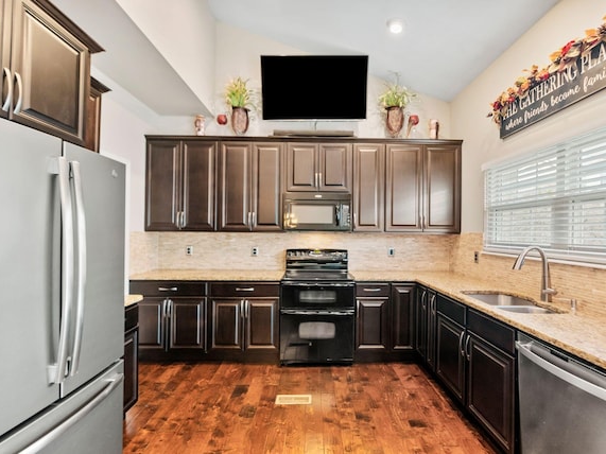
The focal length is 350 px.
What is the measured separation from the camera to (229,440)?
225 centimetres

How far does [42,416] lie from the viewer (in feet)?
4.15

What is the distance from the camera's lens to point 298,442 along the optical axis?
2.21 meters

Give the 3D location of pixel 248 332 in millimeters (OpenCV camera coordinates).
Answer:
(-541, 1065, 3511)

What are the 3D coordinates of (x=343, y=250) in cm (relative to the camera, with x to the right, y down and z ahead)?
(48, 28, 406)

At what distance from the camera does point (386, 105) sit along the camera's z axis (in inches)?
155

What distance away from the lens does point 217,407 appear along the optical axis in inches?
105

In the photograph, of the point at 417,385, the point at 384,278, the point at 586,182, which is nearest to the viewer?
the point at 586,182

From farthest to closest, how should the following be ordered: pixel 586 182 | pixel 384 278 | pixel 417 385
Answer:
pixel 384 278, pixel 417 385, pixel 586 182

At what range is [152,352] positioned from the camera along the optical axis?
11.6 feet

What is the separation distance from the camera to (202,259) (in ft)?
13.5

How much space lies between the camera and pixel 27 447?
1.18 meters

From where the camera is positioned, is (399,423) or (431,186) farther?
(431,186)

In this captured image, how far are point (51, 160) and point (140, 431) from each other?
1956mm

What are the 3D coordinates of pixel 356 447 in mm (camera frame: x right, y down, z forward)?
(336, 1382, 2157)

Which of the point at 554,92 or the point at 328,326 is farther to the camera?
the point at 328,326

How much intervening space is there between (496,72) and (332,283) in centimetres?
250

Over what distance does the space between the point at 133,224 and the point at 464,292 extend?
10.5 ft

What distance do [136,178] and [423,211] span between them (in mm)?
3107

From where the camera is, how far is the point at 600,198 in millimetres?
2021

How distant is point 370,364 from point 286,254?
5.01 ft

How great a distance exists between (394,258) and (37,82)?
11.8ft

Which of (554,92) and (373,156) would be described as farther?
(373,156)
